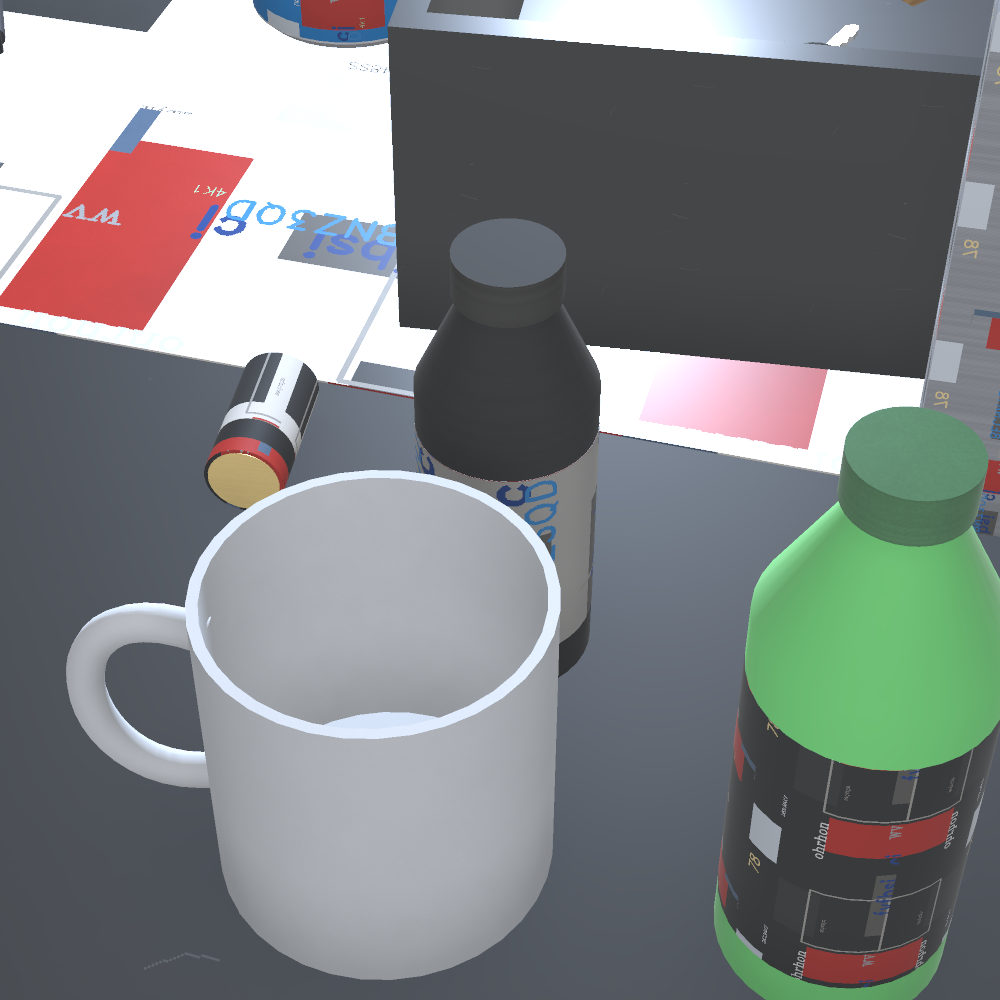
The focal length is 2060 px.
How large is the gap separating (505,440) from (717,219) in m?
0.174

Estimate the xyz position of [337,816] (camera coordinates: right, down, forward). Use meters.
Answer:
(-0.038, 0.075, 0.488)

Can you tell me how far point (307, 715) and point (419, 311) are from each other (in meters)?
0.192

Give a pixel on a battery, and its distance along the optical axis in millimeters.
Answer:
(262, 430), 652 millimeters

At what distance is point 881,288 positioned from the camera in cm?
68.7

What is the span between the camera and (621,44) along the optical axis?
641mm

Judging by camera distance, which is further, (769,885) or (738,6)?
(738,6)

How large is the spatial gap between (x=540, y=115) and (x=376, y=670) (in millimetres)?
196

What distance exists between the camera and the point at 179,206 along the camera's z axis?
785mm

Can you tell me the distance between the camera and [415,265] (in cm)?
71.1

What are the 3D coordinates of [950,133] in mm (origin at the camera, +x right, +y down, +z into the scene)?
(141, -115, 644)

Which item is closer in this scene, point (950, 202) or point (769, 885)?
point (769, 885)

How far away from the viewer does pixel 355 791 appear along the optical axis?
0.481 meters

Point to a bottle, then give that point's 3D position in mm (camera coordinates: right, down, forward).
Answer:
(517, 401), at (5, -26, 536)

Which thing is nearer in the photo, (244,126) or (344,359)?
(344,359)

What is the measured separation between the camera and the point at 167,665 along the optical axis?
2.011ft

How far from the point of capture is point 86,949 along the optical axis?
53.9cm

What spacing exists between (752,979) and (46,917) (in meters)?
0.186

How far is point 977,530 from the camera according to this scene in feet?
2.139
